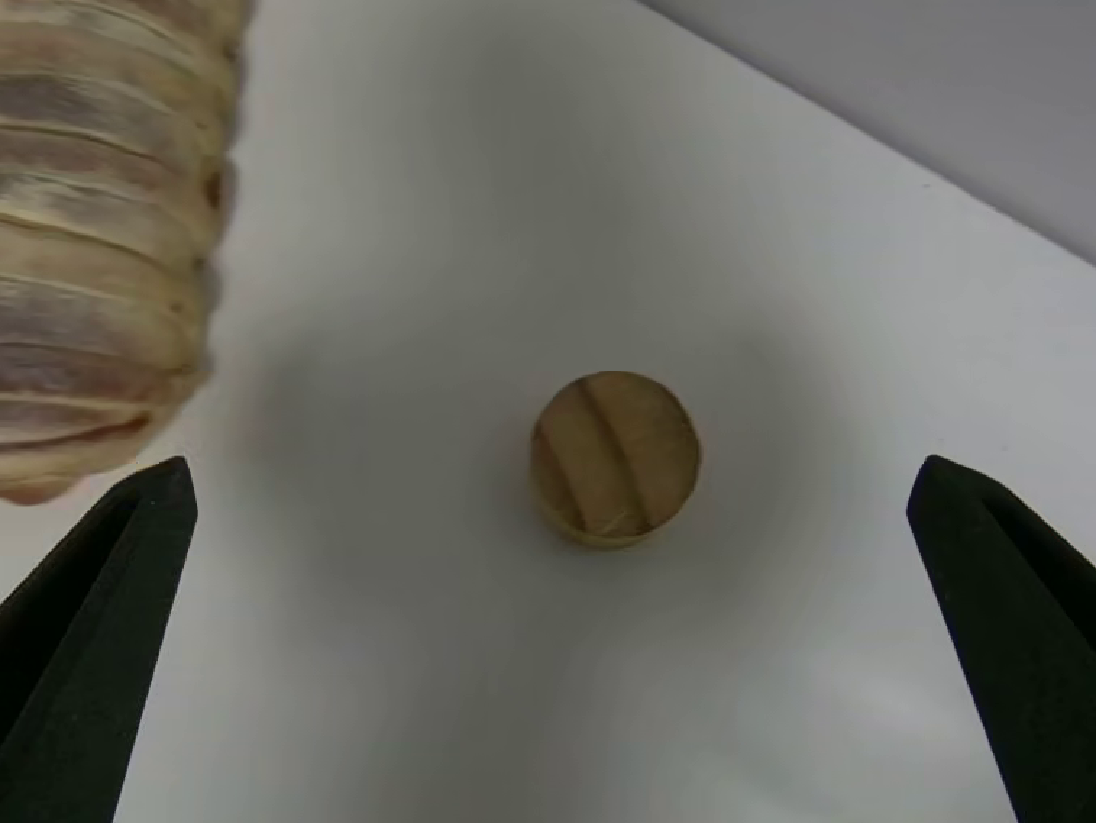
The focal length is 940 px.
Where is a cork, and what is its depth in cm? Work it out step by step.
Position in the image: (611, 436)
Opposite edges: (540, 508), (682, 408)
Span in pixels = √((682 − 540)² + (508 − 408)²) = 174 px
Actual span ≈ 3.3 cm
Distance from the camera = focal length × actual span / span in pixels = 940 × 3.3 / 174 = 17.8 cm
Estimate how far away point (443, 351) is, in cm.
20.6
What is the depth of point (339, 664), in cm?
19.9
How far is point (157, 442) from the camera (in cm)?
20.5
